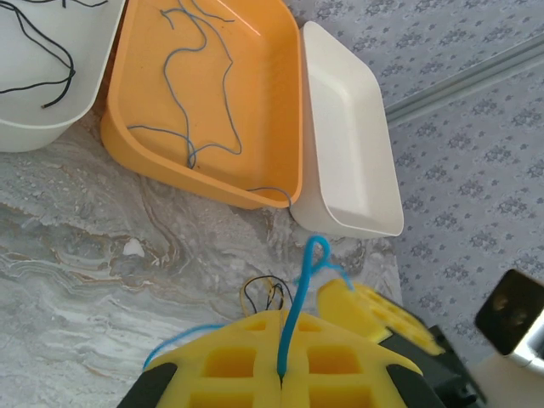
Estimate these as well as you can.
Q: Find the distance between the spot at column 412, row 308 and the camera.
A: Around 29.8 in.
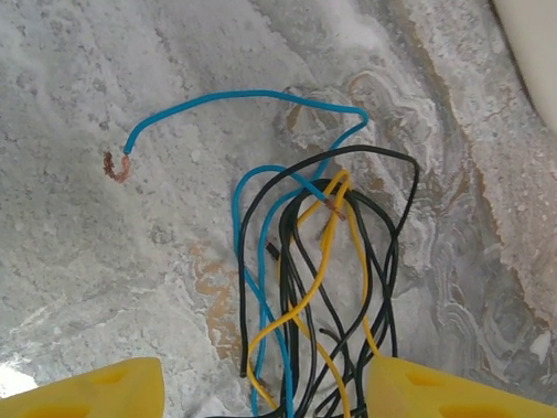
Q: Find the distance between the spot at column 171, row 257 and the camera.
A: Around 5.2 in.
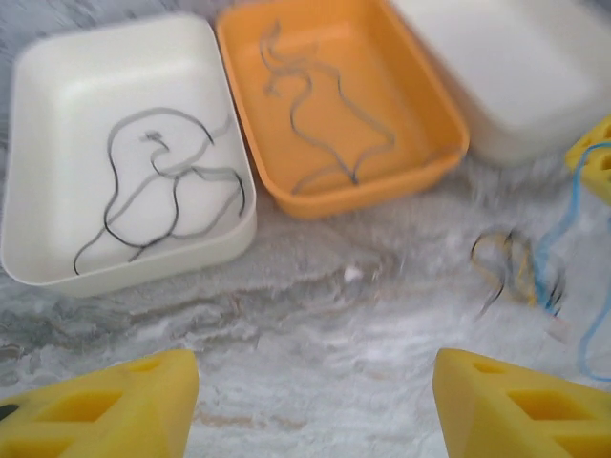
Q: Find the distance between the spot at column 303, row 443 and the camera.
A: Around 14.0 in.
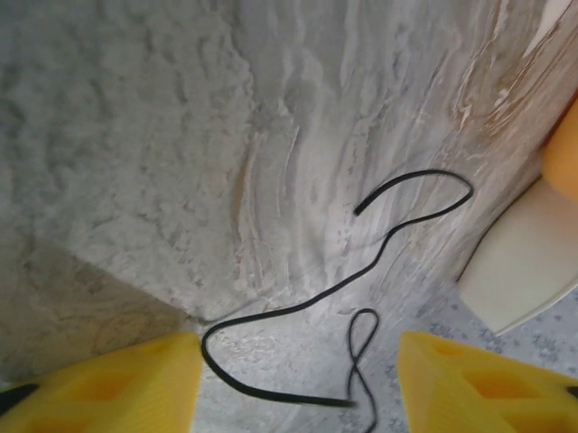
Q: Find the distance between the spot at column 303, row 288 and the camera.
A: Around 4.9 in.
